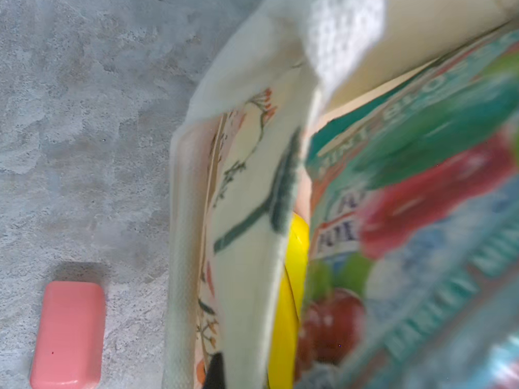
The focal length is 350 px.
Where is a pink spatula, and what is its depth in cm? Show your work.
Pixel: (64, 376)
Edges: (31, 371), (97, 383)
Apparent size = √((97 − 31)² + (383 − 371)²) = 67 px
Actual size ≈ 4.9 cm
Depth = focal length × actual size / apparent size = 350 × 4.9 / 67 = 25.6 cm
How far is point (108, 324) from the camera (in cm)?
30.1
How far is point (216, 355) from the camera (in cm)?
8.7
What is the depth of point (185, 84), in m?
0.38
